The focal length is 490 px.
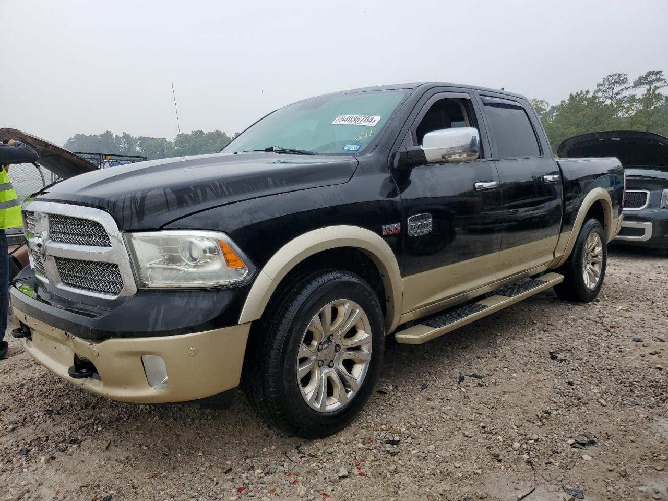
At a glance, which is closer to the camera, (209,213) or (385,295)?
(209,213)

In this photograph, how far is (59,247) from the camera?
2.16 metres

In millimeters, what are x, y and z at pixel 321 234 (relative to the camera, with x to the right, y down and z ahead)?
(-59, -73, 2262)

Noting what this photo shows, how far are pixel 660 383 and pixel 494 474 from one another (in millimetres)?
1575

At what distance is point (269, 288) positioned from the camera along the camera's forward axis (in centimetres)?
206

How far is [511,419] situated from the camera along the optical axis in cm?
261

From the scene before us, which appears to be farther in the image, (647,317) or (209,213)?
(647,317)

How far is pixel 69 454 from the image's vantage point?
7.65 ft

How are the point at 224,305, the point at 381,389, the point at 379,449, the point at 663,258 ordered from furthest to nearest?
1. the point at 663,258
2. the point at 381,389
3. the point at 379,449
4. the point at 224,305

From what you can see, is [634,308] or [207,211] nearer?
[207,211]

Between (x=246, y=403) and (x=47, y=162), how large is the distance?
373 centimetres

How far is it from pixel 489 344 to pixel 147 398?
257cm

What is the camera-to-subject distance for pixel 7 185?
384 centimetres

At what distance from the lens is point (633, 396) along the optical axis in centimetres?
287

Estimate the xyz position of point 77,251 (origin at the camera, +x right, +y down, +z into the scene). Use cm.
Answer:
(-108, 0, 207)

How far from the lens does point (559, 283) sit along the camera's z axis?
427 centimetres

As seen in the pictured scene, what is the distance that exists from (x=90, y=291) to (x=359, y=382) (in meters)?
1.35

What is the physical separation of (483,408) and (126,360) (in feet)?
6.21

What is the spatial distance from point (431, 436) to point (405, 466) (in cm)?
30

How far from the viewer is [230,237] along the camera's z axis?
6.49 ft

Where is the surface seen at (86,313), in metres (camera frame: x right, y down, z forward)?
(-1.01, 0.26, 2.01)

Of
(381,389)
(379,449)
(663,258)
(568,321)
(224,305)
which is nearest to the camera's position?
(224,305)

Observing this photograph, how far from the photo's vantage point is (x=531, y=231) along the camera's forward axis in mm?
3654
